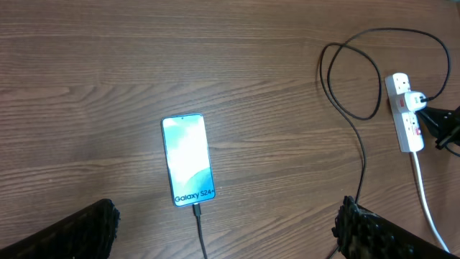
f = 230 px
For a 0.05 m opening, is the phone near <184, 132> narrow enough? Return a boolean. False
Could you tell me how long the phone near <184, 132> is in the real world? 0.156 m
